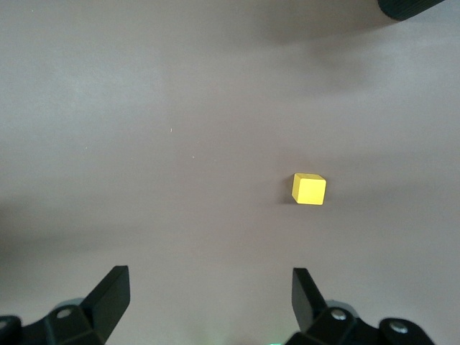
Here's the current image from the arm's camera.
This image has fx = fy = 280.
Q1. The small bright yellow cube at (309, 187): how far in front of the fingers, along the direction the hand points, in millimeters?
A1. About 344 millimeters

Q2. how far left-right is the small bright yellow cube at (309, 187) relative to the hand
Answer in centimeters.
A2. 15.6 centimeters to the right

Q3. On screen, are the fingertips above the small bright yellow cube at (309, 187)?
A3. No

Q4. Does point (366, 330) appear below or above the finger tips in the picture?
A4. Below

